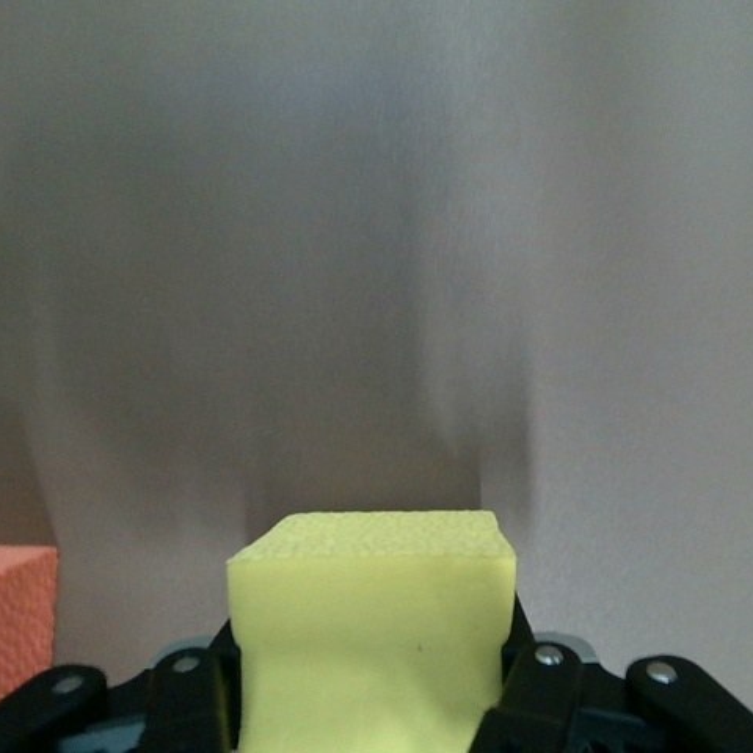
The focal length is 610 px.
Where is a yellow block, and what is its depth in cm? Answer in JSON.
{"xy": [374, 615], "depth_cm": 12.1}
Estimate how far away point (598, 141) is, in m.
0.197
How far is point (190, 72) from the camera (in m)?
0.192
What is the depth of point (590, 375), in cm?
19.3
